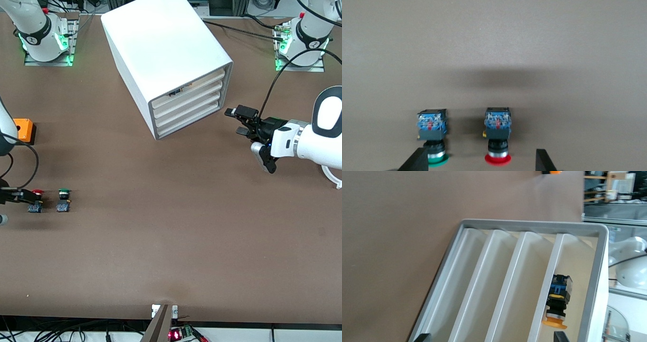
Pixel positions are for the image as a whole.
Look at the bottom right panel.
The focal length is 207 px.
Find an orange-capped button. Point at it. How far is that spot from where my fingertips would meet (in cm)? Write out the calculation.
Where the fingertips would meet: pixel (493, 337), depth ~ 16.4 cm
Orange-capped button: pixel (557, 302), depth ~ 31.1 cm
Forward = object depth - fingertip depth = 31.1 - 16.4 = 14.7 cm
Right of the fingertips ~ 8.7 cm
Down from the fingertips ~ 0.3 cm
Distance = sqrt(forward**2 + right**2 + down**2) = sqrt(14.7**2 + 8.7**2 + 0.3**2) = 17.1 cm
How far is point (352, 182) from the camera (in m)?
0.264
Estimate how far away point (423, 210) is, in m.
0.362
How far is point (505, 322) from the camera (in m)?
0.335
